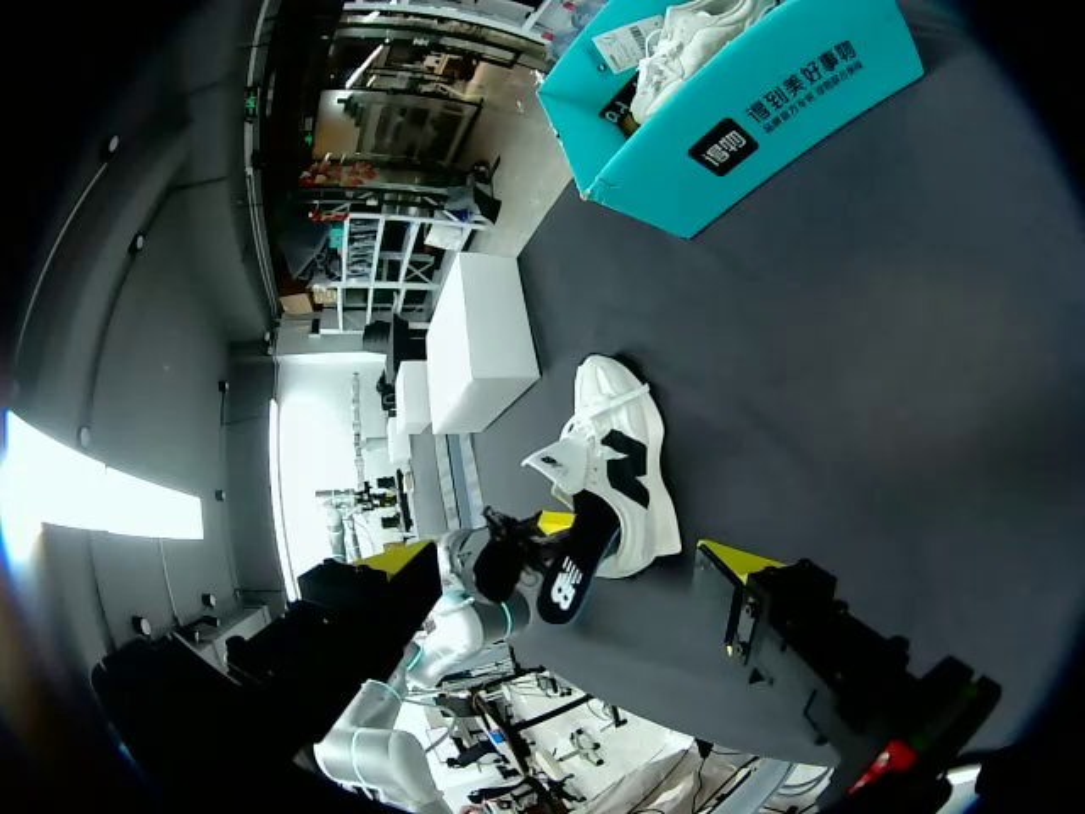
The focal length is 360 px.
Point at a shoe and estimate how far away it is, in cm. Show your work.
Position in the image: (604, 457)
Edges: (575, 410), (674, 554)
Span in pixels = sqrt((674 - 575)^2 + (554 - 410)^2) = 175 px
Real span: about 21.6 cm
Depth = focal length * real span / span in pixels = 360 * 21.6 / 175 = 44.4 cm
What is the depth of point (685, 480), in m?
0.402
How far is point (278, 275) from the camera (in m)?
3.317
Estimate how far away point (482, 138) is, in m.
3.318
